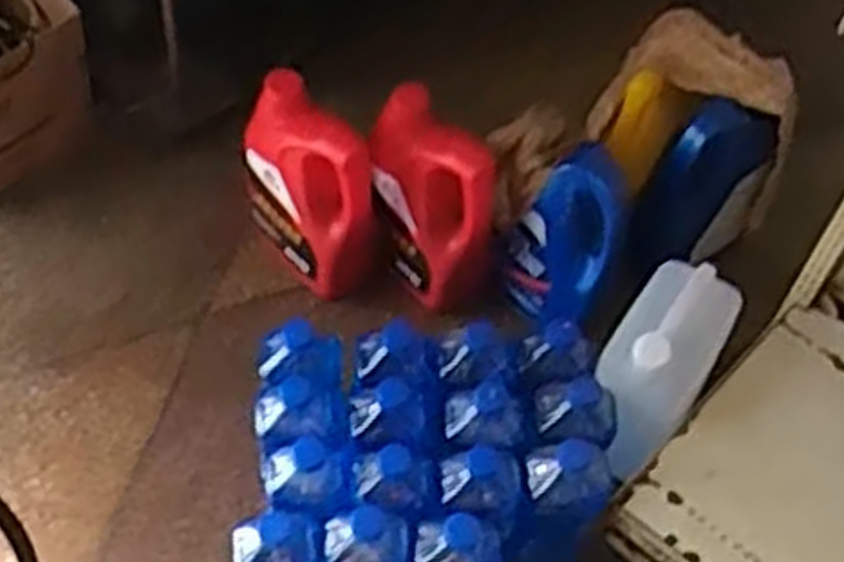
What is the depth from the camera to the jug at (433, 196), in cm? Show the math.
Opposite edges: (405, 82), (469, 300)
Physical size across the line of sight ≈ 31.4 cm
Size in pixels = √((469 − 405)² + (300 − 82)²) = 227 px
Focal length ≈ 1230 px
Depth = focal length × physical size / size in pixels = 1230 × 31.4 / 227 = 170.1 cm
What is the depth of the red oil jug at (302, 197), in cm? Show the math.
Opposite edges: (295, 70), (324, 300)
Physical size across the line of sight ≈ 32.3 cm
Size in pixels = √((324 − 295)² + (300 − 70)²) = 232 px
Depth = focal length × physical size / size in pixels = 1230 × 32.3 / 232 = 171.2 cm
